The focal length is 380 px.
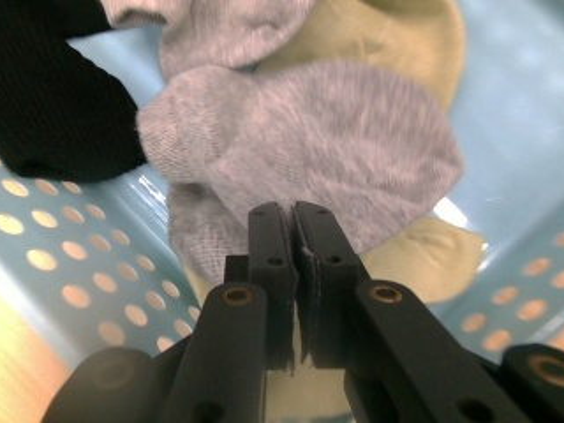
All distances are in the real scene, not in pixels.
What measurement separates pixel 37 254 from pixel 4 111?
68 mm

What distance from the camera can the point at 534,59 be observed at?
16.2 cm

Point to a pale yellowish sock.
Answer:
(381, 36)

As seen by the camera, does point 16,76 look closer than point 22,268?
No

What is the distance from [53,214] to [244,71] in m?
0.088

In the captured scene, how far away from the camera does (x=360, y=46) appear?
0.159 meters

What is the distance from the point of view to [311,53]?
0.161 meters

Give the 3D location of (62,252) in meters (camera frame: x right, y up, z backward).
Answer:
(-0.070, -0.013, -0.117)

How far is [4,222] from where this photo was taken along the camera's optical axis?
4.24 inches

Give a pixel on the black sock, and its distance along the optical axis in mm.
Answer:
(13, 90), 145 mm

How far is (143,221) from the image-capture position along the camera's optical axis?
6.78 inches

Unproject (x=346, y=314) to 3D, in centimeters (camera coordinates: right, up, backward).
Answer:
(1.3, -2.1, -7.8)

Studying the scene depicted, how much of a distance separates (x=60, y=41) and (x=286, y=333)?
16.6 centimetres

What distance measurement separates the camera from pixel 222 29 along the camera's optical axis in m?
0.137

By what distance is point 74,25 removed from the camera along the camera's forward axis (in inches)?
6.66

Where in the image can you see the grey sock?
(321, 143)

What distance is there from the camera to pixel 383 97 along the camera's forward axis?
13.5cm

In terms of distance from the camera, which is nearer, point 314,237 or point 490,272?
point 314,237
